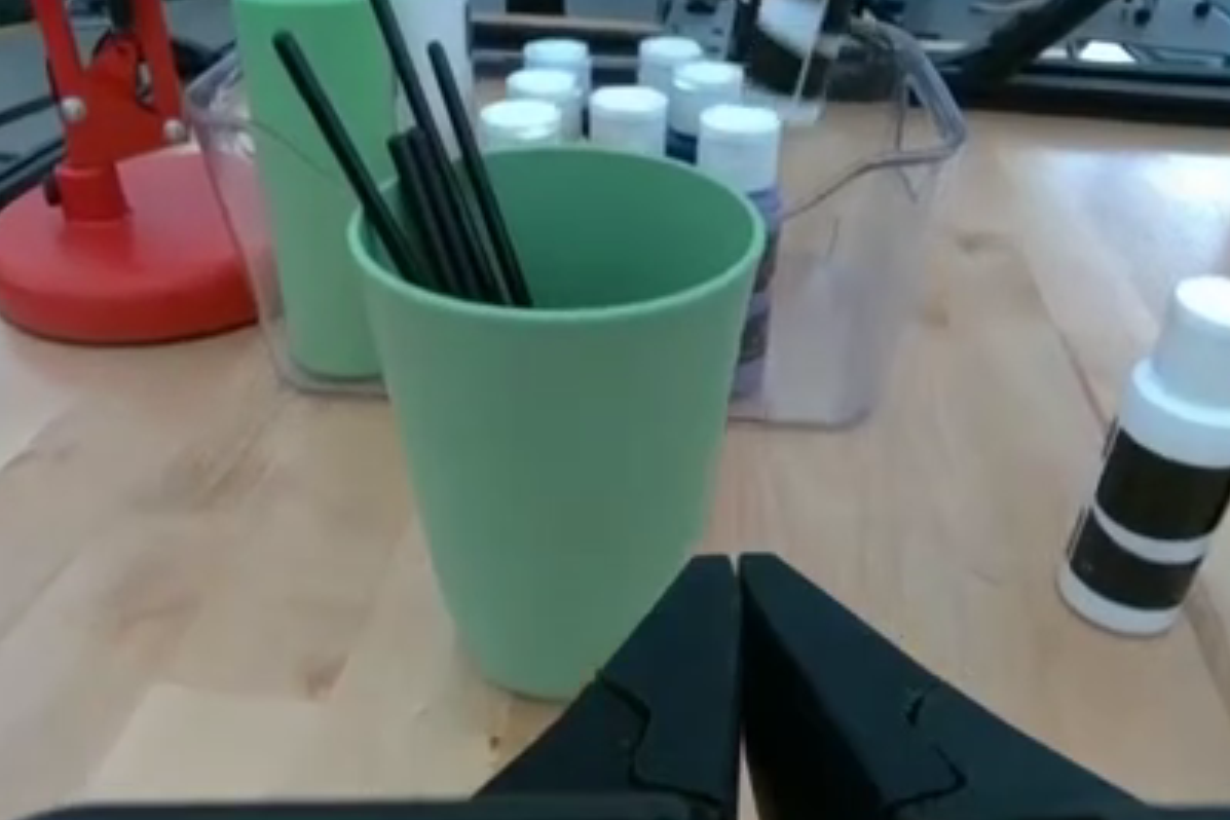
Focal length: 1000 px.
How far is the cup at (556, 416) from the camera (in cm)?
21.7
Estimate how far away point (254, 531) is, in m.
0.311
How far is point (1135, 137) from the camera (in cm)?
63.9
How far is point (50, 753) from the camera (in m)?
0.243
